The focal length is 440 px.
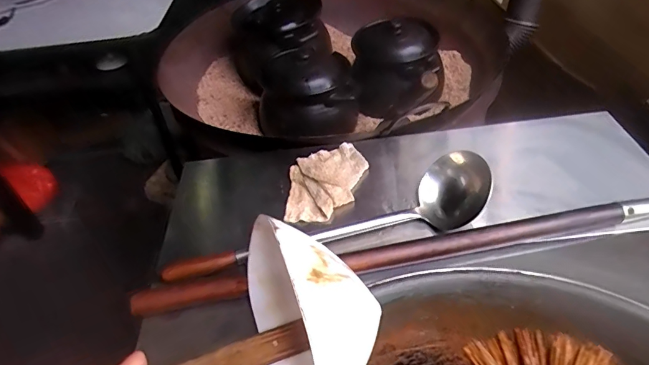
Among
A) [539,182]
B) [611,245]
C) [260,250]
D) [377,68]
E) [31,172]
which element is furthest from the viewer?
[31,172]

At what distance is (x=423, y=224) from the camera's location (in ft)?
2.27

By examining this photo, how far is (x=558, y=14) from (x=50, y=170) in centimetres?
192.3

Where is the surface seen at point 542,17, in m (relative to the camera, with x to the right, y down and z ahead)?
(0.715, -0.541, 1.448)

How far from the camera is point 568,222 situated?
2.100 feet

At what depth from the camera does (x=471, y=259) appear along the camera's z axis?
63.4cm

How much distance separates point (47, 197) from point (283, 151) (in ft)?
3.98

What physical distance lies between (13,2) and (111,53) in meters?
0.40

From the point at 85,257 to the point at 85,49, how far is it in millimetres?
754

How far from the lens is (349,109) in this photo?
1.06 metres

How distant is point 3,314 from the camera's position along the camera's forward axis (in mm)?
1453

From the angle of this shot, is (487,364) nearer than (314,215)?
Yes

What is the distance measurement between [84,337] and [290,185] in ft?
3.93

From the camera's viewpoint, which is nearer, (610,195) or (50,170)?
(610,195)

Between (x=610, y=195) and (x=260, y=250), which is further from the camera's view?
(x=610, y=195)

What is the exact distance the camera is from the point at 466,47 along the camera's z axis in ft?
4.11

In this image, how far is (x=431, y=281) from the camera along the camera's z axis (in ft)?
2.01

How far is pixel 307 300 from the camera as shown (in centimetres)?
43.5

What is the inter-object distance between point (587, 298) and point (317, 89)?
630 millimetres

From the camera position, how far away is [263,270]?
23.16 inches

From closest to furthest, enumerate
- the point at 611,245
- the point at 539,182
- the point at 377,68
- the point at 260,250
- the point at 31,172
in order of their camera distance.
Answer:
1. the point at 260,250
2. the point at 611,245
3. the point at 539,182
4. the point at 377,68
5. the point at 31,172

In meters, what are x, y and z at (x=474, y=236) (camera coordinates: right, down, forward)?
(0.215, 0.077, 0.629)

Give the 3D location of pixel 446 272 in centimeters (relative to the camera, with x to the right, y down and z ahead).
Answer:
(17.2, 12.6, 61.8)
